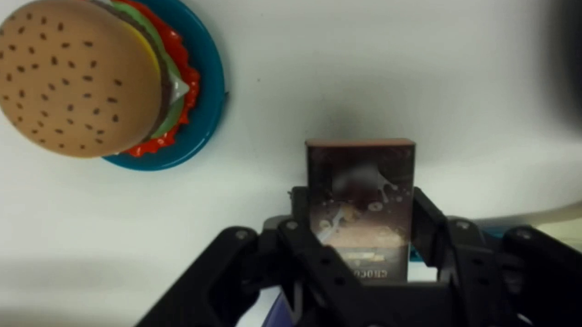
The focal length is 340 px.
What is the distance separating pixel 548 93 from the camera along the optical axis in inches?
6.87

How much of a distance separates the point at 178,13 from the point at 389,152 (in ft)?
0.41

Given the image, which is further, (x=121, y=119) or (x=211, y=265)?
(x=121, y=119)

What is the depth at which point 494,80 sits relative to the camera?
17.5 centimetres

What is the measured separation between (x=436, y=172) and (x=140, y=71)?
159 millimetres

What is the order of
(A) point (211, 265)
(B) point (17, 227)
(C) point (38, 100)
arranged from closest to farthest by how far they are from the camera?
(A) point (211, 265) → (C) point (38, 100) → (B) point (17, 227)

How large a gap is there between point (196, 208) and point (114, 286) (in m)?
0.09

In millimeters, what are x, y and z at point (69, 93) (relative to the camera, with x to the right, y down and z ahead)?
(-82, -26, 125)

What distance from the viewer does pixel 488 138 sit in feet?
0.60

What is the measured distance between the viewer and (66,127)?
0.13 m

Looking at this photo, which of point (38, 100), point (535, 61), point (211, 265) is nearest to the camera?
point (211, 265)

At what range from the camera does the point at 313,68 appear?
0.18 meters

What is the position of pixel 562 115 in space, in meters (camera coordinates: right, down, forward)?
(0.143, -0.025, 0.177)

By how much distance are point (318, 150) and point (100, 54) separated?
92 mm

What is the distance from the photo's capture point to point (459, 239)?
113 mm

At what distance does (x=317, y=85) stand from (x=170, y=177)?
10.4 cm

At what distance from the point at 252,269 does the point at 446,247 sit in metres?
0.07

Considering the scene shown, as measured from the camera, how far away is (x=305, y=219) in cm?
13.3

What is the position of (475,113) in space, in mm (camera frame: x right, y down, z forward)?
(99, -27, 180)

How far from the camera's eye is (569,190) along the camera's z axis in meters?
0.19

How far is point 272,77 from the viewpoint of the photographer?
0.603ft

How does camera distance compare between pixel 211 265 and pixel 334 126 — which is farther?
pixel 334 126
